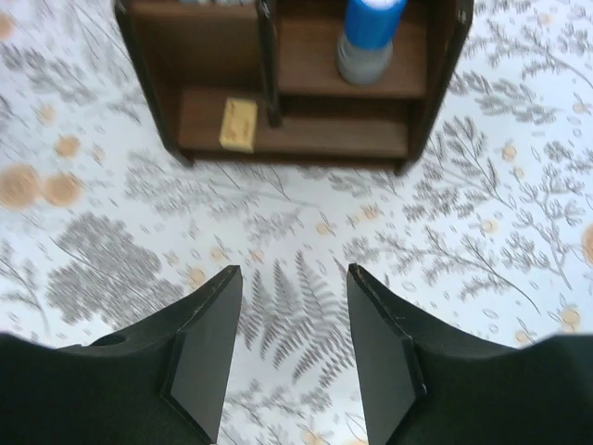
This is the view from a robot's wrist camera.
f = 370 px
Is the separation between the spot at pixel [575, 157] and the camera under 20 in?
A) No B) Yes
B
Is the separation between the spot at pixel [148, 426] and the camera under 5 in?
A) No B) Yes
B
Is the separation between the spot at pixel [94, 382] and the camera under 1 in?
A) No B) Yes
A
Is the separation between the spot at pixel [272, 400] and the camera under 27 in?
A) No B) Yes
B
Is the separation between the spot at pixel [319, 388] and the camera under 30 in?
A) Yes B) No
A
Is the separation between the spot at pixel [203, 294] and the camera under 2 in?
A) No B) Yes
A
